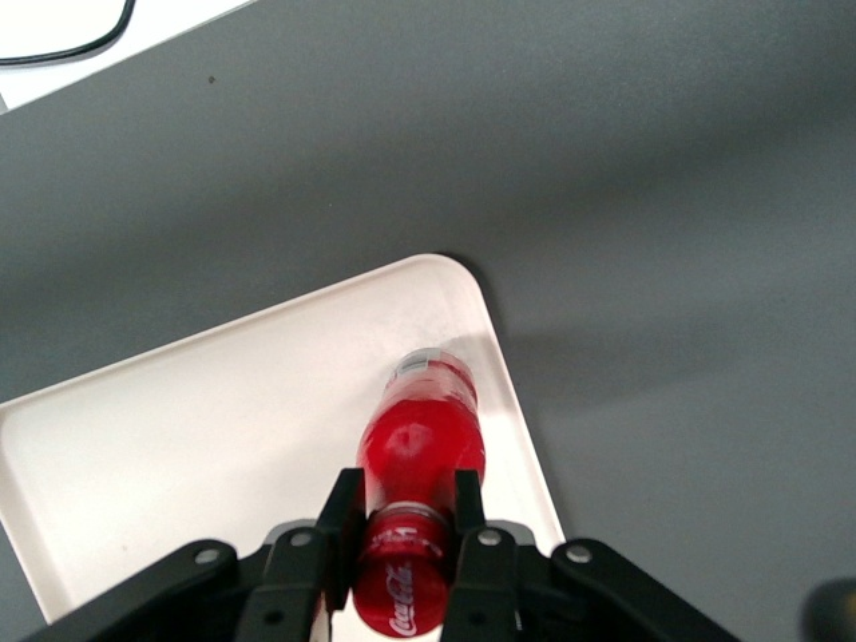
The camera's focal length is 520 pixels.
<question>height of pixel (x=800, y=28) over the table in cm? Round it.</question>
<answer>Approx. 0 cm</answer>
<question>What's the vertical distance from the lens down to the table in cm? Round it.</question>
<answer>Approx. 33 cm</answer>
